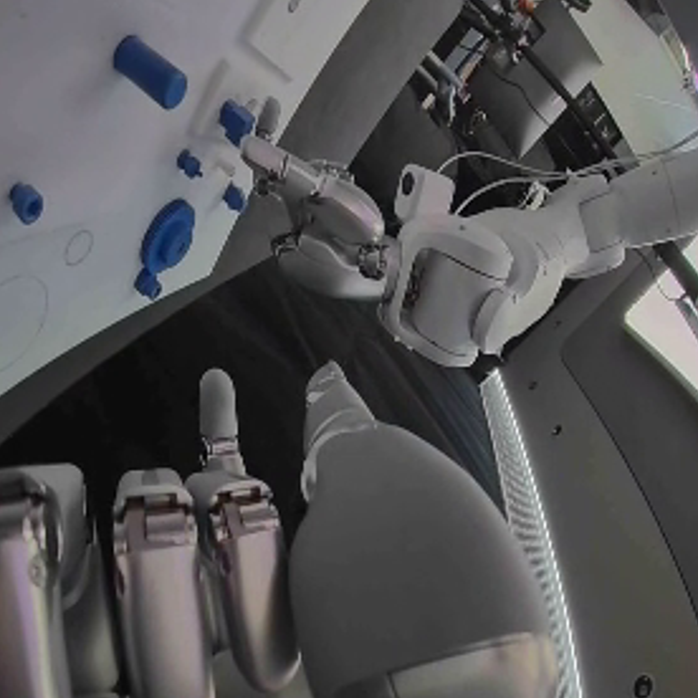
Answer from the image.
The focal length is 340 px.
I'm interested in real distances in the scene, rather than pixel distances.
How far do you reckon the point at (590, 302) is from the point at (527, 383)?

roughly 0.80 m

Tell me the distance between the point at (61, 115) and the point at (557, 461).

roughly 2.24 m

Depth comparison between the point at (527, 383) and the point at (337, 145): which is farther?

the point at (527, 383)

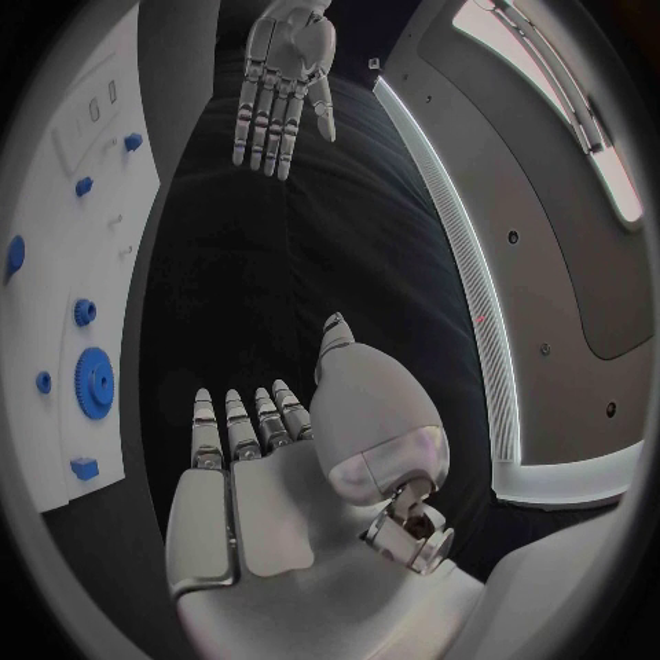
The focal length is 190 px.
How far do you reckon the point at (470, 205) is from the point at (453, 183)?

roughly 0.22 m

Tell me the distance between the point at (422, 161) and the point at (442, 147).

roughly 0.21 m

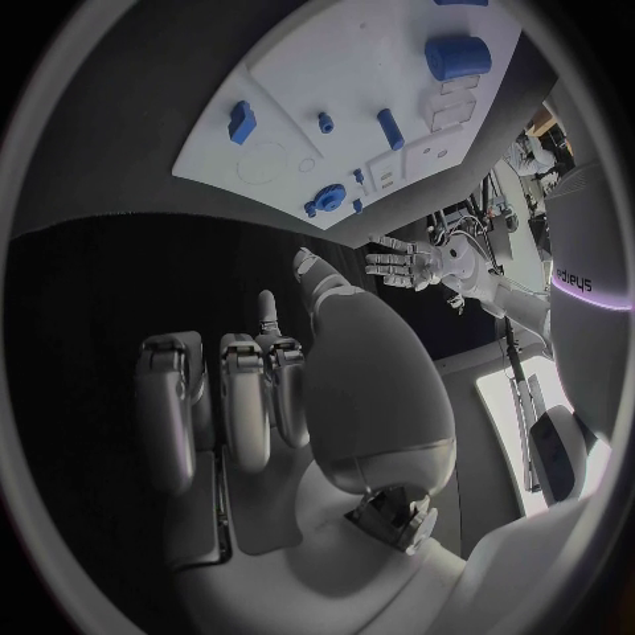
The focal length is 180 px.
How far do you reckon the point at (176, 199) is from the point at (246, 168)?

roughly 0.09 m

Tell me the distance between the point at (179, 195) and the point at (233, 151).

roughly 0.08 m

